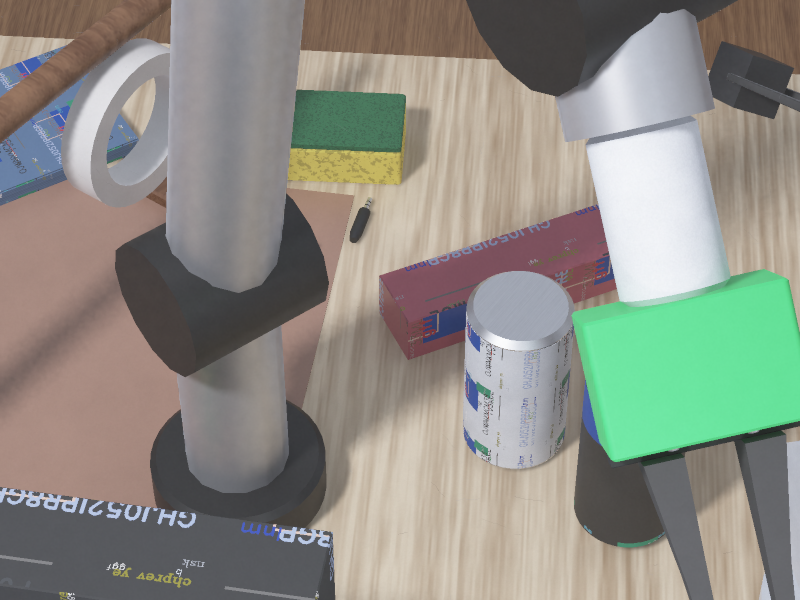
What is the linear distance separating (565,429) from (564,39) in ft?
1.873

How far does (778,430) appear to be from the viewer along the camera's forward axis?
0.918m

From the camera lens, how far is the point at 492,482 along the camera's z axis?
1382mm

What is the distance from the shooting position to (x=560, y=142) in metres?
1.596

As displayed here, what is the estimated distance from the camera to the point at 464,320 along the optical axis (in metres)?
1.448

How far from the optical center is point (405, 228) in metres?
1.536

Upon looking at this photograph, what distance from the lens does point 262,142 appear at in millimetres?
1095

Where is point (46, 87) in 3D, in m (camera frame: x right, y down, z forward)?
(-0.211, -0.127, 1.295)

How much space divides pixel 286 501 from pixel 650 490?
44.0 cm

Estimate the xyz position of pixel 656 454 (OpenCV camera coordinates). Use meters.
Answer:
(0.108, 0.065, 0.918)

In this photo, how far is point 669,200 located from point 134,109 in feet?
2.617

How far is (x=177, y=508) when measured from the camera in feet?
4.354

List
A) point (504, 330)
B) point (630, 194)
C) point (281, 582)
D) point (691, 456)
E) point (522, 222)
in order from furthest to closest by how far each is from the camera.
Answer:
point (522, 222), point (691, 456), point (504, 330), point (281, 582), point (630, 194)

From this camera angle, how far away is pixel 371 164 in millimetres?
1550

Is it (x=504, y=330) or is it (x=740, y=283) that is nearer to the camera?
(x=740, y=283)

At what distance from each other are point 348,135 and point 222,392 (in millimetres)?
337

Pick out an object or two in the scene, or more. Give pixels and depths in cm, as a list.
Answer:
- cube (750, 71): 135.0 cm

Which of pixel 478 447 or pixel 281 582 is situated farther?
pixel 478 447
